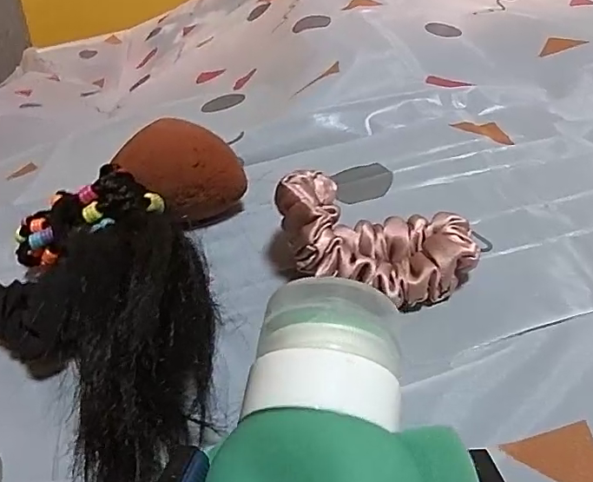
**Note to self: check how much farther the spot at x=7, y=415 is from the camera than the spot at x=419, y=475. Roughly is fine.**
0.07 metres.

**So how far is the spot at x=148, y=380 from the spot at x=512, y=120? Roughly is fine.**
0.22 metres.

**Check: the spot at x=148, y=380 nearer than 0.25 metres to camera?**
Yes.

